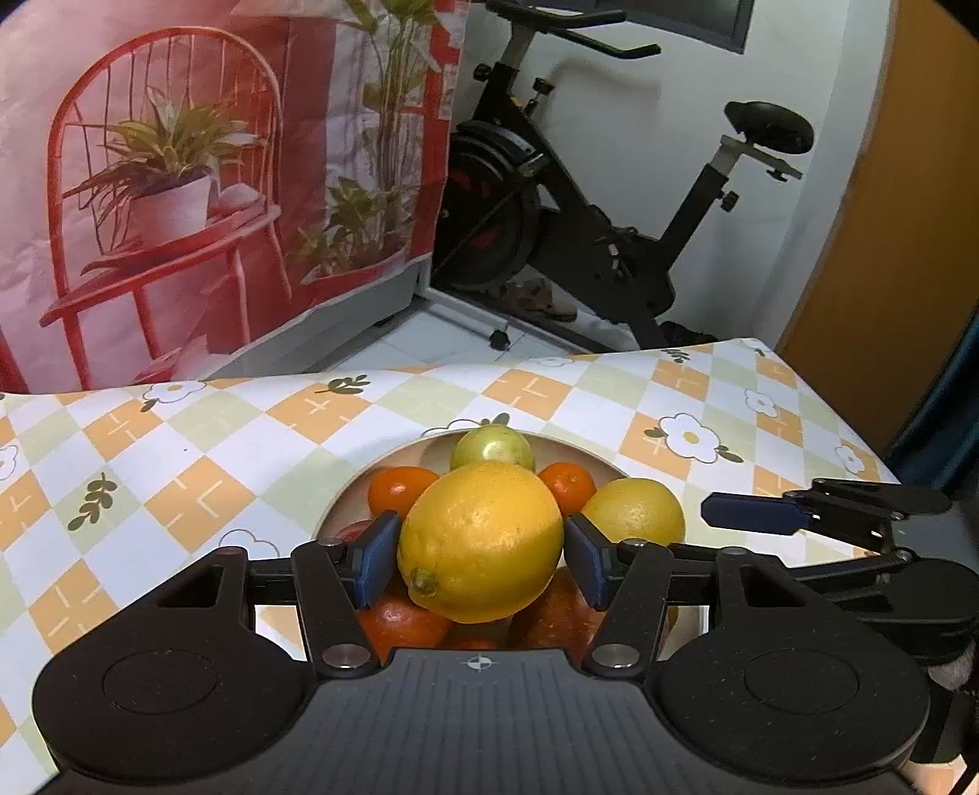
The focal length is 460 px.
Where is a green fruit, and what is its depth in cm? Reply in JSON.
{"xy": [491, 443], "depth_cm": 23.9}
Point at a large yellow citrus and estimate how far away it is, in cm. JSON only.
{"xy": [481, 542], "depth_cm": 12.6}
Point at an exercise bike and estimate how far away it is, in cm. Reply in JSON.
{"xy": [494, 224], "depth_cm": 116.1}
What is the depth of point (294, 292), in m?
0.844
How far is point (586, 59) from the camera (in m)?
1.008
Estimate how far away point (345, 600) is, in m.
0.077
